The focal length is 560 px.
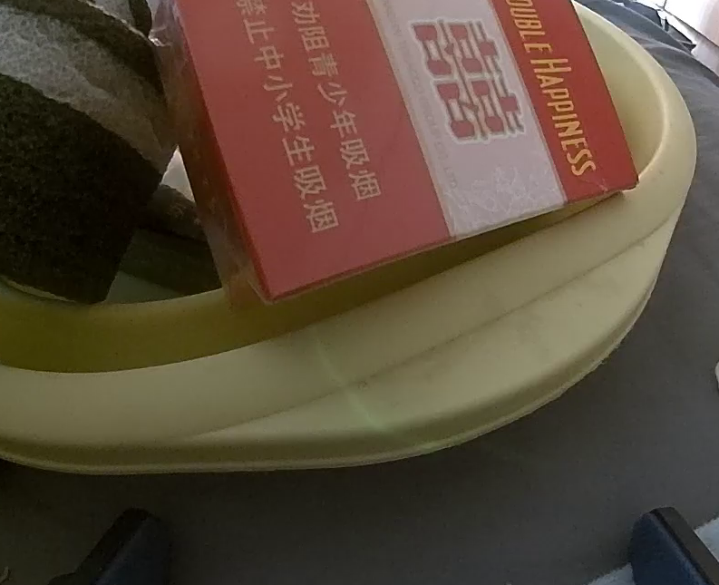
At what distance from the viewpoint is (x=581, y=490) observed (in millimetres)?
120

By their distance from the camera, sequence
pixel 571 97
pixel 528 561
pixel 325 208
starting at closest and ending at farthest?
pixel 325 208
pixel 571 97
pixel 528 561

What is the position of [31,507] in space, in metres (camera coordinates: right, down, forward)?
(-0.084, 0.051, 0.115)

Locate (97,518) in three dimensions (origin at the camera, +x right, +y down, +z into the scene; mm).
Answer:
(-64, 52, 115)

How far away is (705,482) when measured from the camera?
0.117 m

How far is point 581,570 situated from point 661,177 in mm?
88

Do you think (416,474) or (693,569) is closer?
(693,569)

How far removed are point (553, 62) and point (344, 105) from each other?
0.043 meters

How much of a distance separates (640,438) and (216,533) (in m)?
0.108

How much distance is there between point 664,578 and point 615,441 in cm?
4.5

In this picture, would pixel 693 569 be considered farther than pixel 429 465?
No

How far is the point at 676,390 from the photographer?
137mm

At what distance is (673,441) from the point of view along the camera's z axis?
126mm

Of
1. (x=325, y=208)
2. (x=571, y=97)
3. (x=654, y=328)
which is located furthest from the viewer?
(x=654, y=328)

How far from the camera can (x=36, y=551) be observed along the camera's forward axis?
10.8cm

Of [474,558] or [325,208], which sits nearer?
[325,208]

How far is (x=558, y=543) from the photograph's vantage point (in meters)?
0.112

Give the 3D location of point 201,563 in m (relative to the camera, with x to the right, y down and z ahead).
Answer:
(-0.036, 0.059, 0.111)

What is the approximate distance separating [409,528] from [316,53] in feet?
0.322

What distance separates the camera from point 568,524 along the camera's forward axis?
0.115 metres

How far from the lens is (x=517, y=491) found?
12.1 cm

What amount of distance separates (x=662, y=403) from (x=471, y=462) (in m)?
0.057

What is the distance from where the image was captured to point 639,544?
0.100 metres
